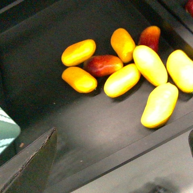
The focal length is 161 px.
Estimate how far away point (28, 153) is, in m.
0.074
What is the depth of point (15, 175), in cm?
6.2
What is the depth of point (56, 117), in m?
0.454
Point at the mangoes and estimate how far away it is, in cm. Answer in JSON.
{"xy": [122, 79], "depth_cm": 39.8}
